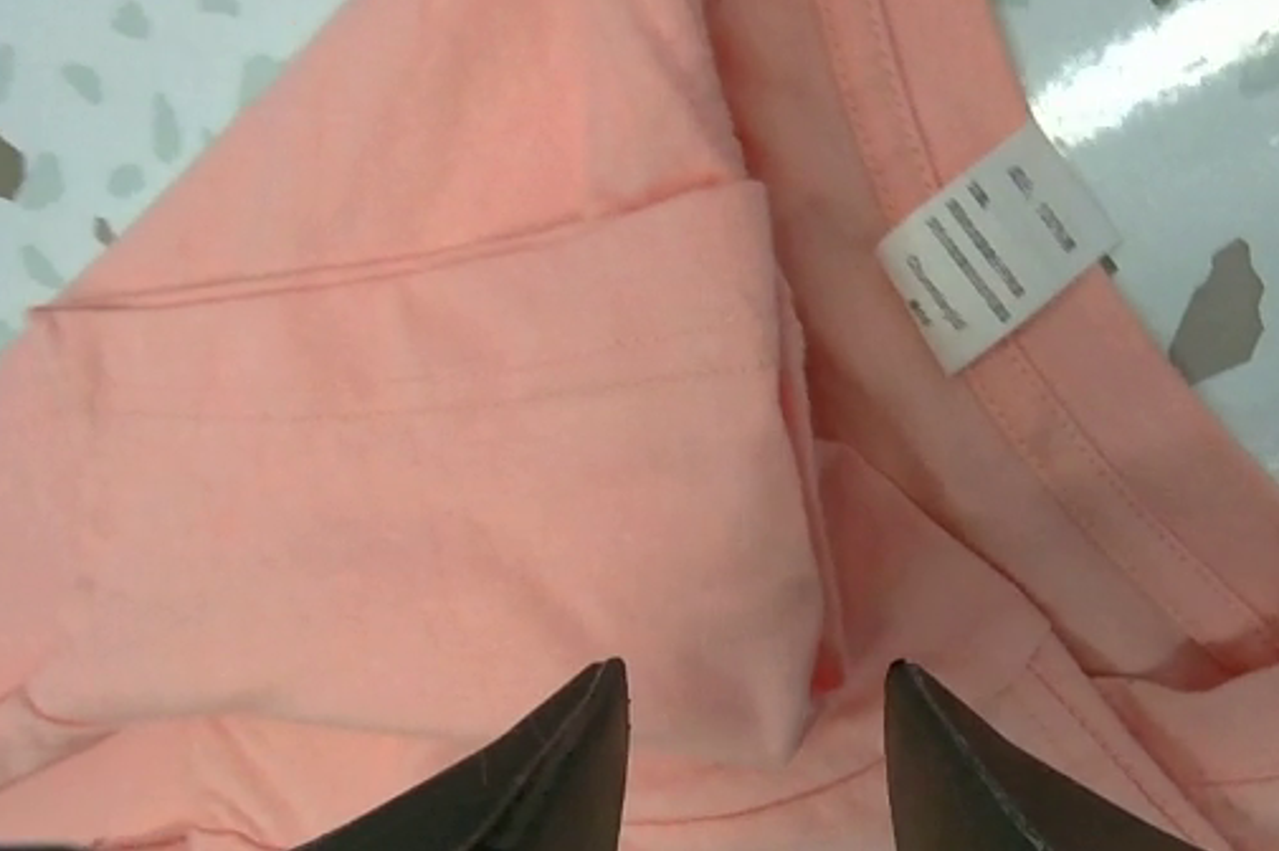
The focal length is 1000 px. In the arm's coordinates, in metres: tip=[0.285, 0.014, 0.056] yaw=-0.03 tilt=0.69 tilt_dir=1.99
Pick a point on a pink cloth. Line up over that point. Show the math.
Pink cloth: at (452, 401)
Where the gripper would land: (795, 644)
Offset right in the image ≈ -0.072 m
Offset up in the image ≈ 0.037 m
Image right, in the arm's axes = (cos(yaw), sin(yaw)) = (cos(-0.03), sin(-0.03)) = (1.000, -0.030)
Image up, in the arm's axes = (-sin(yaw), cos(yaw)) = (0.030, 1.000)
Move = offset right * image right + offset up * image up = -0.072 * (1.000, -0.030) + 0.037 * (0.030, 1.000) = (-0.071, 0.039) m
New position = tip + move = (0.285, 0.014) + (-0.071, 0.039) = (0.214, 0.053) m
Length of the move = sqrt((-0.071)^2 + 0.039^2) = 0.081 m
Lined up already (within 0.02 m)? 0.081 >= 0.02, so no
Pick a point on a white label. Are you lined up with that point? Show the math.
White label: at (1014, 229)
Where the gripper would land: (795, 644)
Offset right in the image ≈ 0.029 m
Offset up in the image ≈ 0.068 m
Image right, in the arm's axes = (cos(yaw), sin(yaw)) = (cos(-0.03), sin(-0.03)) = (1.000, -0.030)
Image up, in the arm's axes = (-sin(yaw), cos(yaw)) = (0.030, 1.000)
Move = offset right * image right + offset up * image up = 0.029 * (1.000, -0.030) + 0.068 * (0.030, 1.000) = (0.031, 0.067) m
New position = tip + move = (0.285, 0.014) + (0.031, 0.067) = (0.316, 0.081) m
Length of the move = sqrt(0.031^2 + 0.067^2) = 0.074 m
Lined up (within 0.02 m)? 0.074 >= 0.02, so no
